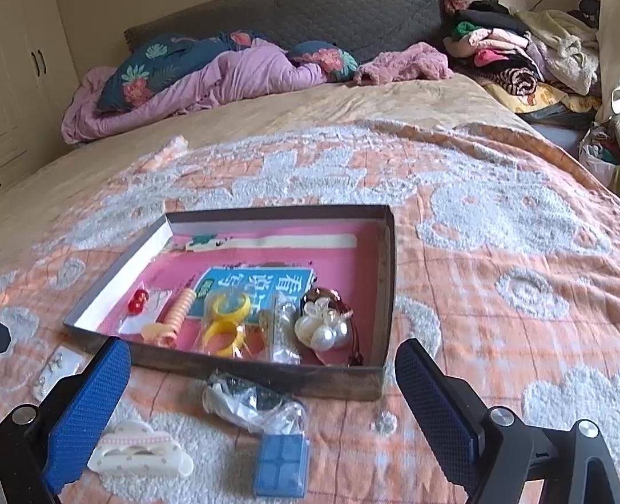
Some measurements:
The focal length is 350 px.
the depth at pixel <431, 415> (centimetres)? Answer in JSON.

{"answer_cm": 8.5}

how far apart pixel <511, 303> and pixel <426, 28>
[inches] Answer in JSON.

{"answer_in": 74.8}

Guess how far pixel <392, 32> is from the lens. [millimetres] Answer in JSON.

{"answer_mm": 1643}

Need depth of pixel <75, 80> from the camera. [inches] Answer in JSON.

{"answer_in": 86.1}

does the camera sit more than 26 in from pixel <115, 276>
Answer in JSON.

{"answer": false}

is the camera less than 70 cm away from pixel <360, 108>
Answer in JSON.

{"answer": false}

